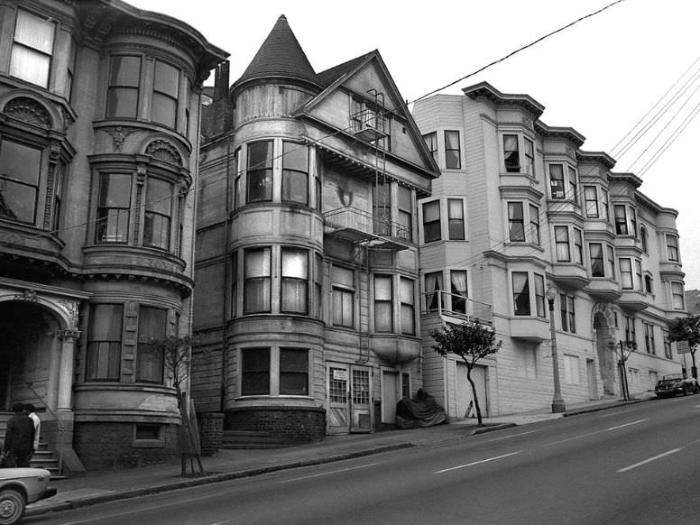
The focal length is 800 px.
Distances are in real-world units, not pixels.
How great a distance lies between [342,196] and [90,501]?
19.2 meters

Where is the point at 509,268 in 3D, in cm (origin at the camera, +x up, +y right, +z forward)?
(-30, 813, 4063)

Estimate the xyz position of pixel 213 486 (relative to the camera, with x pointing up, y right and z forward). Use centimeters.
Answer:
(-498, -303, 1764)

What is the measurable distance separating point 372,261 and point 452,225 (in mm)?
8846

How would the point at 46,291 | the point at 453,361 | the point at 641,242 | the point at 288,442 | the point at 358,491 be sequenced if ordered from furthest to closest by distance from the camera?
the point at 641,242
the point at 453,361
the point at 288,442
the point at 46,291
the point at 358,491

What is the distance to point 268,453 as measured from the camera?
80.3ft

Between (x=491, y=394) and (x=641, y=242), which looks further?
(x=641, y=242)

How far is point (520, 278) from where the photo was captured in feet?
134

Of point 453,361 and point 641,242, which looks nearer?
point 453,361

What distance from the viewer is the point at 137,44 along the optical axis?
80.9 ft

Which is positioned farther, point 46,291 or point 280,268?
point 280,268

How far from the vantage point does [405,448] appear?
24.8 metres

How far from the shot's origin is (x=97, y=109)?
24.3 metres

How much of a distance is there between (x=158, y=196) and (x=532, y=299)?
22358 mm

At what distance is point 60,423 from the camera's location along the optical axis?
21.2 meters

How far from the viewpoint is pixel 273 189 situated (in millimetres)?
29644

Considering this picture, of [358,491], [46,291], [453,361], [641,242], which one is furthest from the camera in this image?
[641,242]

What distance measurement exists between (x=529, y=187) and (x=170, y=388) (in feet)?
80.6

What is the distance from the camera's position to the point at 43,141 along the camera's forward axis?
71.6 ft

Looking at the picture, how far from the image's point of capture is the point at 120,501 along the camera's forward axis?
1606 cm

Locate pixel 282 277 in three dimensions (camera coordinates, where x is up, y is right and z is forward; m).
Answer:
(-0.54, -2.45, 29.00)

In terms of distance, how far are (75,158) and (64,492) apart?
10.6m

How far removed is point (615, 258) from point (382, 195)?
23149 millimetres
